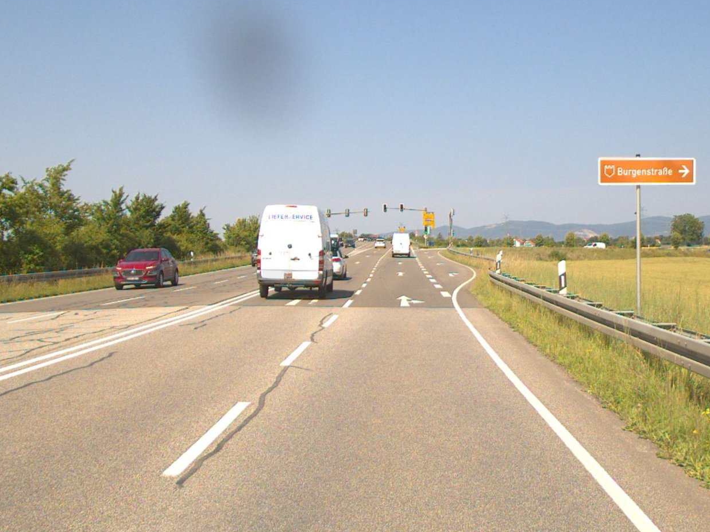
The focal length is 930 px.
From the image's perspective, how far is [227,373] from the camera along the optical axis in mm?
11590

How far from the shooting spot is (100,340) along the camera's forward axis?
50.3 feet

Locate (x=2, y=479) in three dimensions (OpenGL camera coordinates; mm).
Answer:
(-2341, -1354, -6390)

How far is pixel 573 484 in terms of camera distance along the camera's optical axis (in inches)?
242

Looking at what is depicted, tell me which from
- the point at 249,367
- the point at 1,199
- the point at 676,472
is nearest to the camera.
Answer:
the point at 676,472

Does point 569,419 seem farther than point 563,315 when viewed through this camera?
No

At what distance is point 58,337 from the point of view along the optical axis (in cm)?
1621

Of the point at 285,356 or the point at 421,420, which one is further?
the point at 285,356

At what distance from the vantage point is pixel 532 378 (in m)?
11.2

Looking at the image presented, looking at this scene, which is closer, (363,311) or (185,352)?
(185,352)

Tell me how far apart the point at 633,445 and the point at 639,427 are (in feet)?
2.25

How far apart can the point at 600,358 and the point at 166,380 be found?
17.6ft

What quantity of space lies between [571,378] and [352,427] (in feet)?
13.4

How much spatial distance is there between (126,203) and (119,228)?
1.91 metres

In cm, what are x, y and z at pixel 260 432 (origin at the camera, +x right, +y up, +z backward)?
(-80, -135, -797)

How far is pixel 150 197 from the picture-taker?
237 ft

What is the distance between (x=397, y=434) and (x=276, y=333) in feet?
30.2

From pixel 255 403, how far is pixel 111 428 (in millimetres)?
1697

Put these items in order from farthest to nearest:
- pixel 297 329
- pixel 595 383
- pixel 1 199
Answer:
pixel 1 199, pixel 297 329, pixel 595 383

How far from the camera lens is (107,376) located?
1128 cm

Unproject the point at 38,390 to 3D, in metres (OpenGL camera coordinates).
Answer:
(-3.34, -1.26, -10.11)

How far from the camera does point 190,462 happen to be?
22.2 ft

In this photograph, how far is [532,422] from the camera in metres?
8.32
